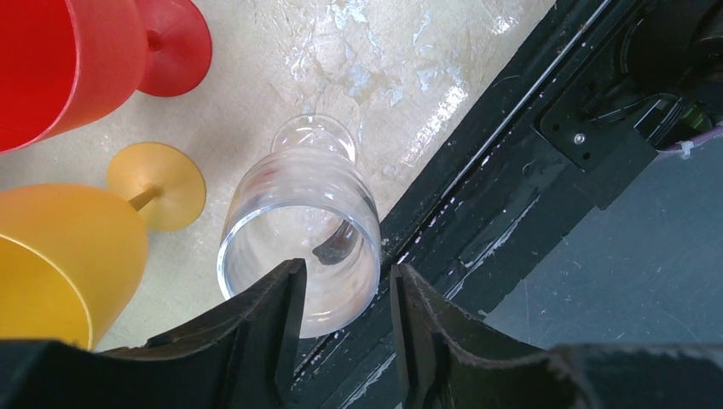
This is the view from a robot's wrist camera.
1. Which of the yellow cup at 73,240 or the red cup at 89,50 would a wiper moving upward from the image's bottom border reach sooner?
the yellow cup
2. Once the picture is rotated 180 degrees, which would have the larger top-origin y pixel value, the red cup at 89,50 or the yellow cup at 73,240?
the red cup
